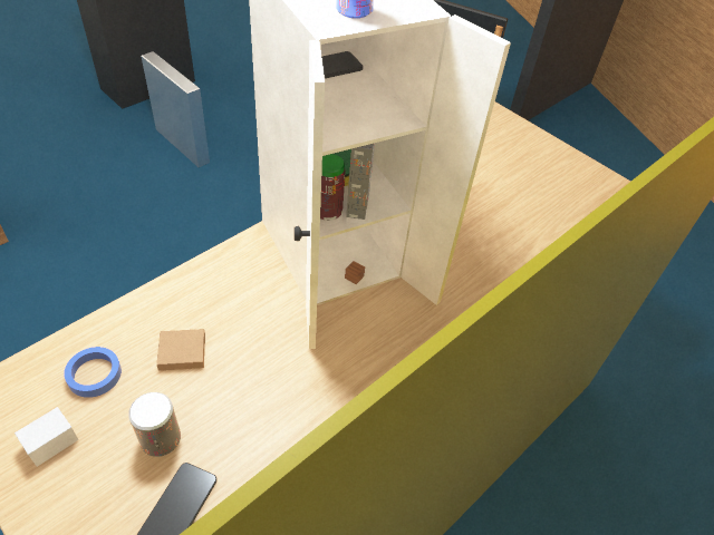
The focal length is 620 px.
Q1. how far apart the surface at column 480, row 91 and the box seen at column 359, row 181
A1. Approximately 29.2 cm.

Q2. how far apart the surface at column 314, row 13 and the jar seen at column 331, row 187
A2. Approximately 33.2 cm.

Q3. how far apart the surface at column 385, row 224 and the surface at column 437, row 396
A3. Approximately 63.3 cm.

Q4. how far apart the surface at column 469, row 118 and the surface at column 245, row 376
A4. Approximately 66.2 cm.

